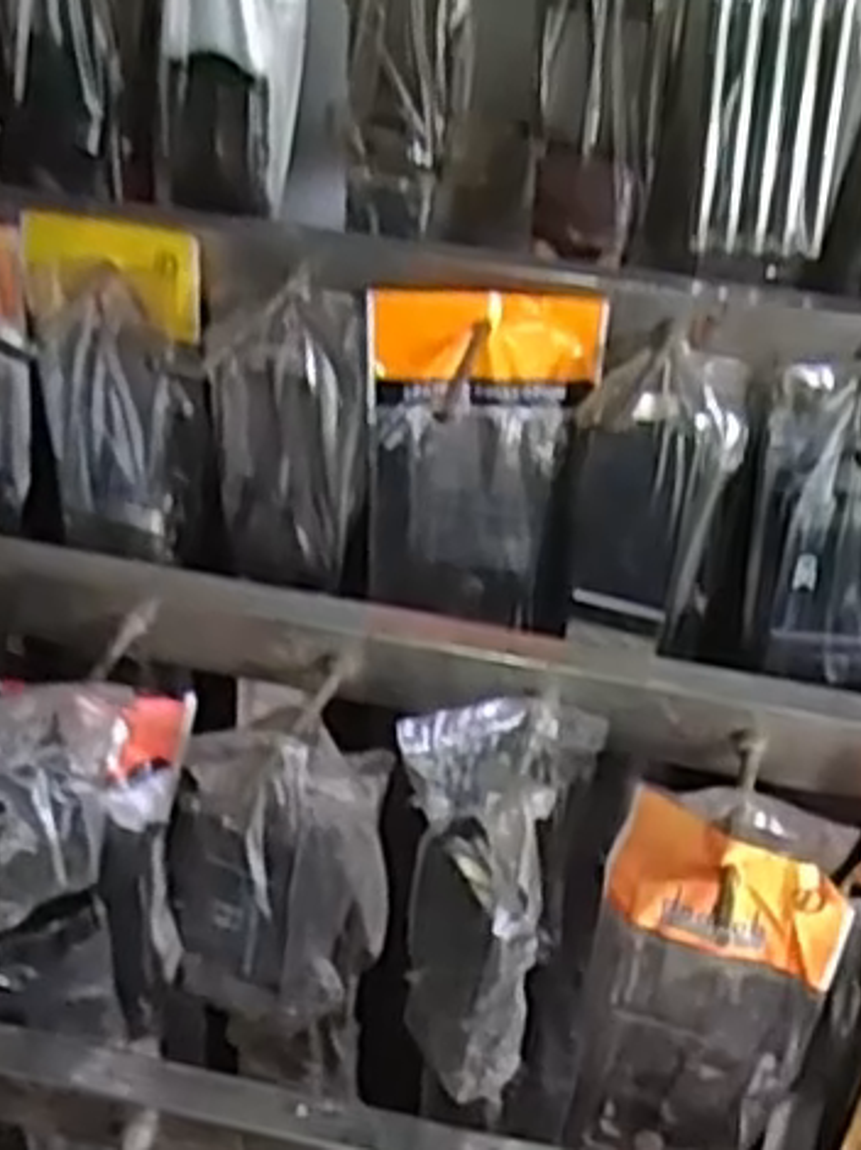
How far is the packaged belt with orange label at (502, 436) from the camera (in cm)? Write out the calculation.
Endpoints: (491, 288), (491, 624)
Actual size ≈ 12.4 cm
Size in pixels = 624 − 288 = 336 px
Focal length ≈ 1490 px
Depth = focal length × actual size / size in pixels = 1490 × 12.4 / 336 = 55.0 cm
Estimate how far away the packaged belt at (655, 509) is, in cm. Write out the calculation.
Endpoints: (674, 324), (633, 647)
Actual size ≈ 11.8 cm
Size in pixels = √((674 − 633)² + (647 − 324)²) = 326 px
Depth = focal length × actual size / size in pixels = 1490 × 11.8 / 326 = 53.9 cm
